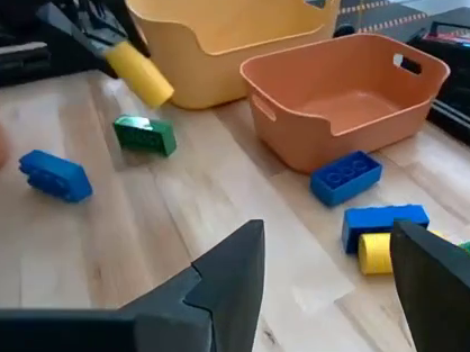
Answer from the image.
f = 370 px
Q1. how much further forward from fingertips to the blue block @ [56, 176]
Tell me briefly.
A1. 0.207 m.

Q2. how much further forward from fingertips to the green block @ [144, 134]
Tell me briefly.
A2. 0.282 m.

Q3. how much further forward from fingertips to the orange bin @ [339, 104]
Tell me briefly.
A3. 0.388 m.

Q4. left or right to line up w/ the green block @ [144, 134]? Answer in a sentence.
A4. I'm going with left.

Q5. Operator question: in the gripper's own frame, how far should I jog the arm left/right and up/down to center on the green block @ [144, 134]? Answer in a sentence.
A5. You'd move 0.166 m left and 0.040 m down.

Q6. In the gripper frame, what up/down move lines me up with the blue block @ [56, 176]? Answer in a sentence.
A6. Go 0.060 m down.

